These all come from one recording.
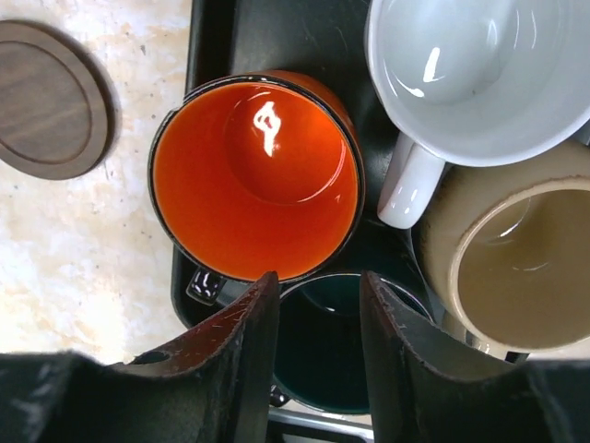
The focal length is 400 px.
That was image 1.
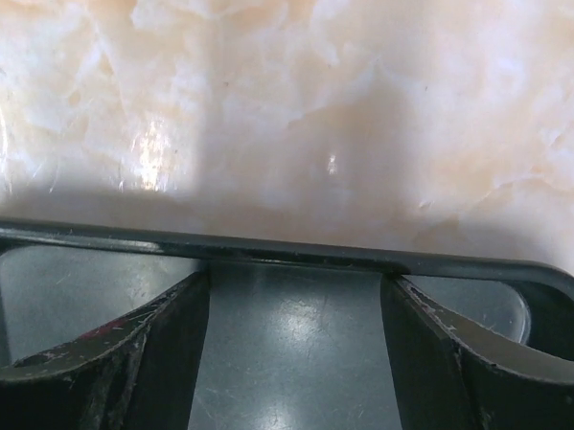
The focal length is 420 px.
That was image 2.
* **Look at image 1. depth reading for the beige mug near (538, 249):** 0.206 m
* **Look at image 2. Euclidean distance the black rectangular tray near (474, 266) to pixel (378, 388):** 0.066 m
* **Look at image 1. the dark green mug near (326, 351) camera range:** 0.231 m
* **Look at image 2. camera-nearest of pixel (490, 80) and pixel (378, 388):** pixel (490, 80)
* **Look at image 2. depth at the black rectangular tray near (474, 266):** 0.133 m
